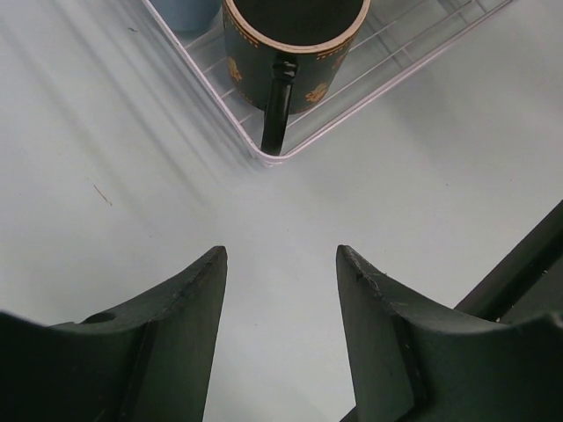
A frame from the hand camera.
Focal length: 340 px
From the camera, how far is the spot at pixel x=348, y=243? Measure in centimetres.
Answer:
35.1 cm
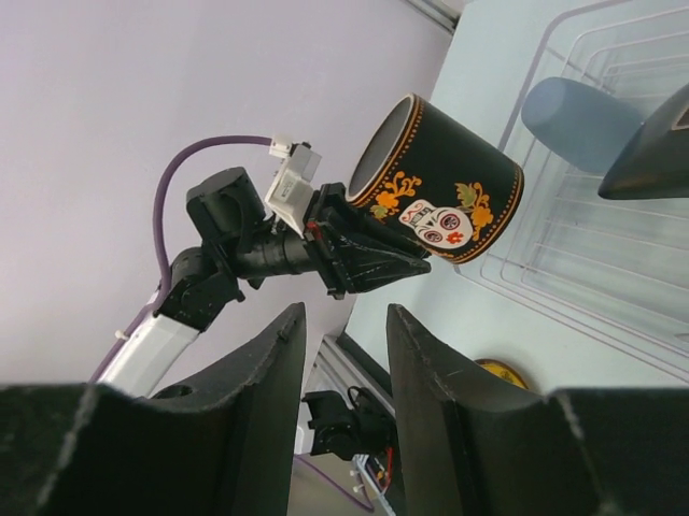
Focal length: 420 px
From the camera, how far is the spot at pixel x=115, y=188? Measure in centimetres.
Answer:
72.5 cm
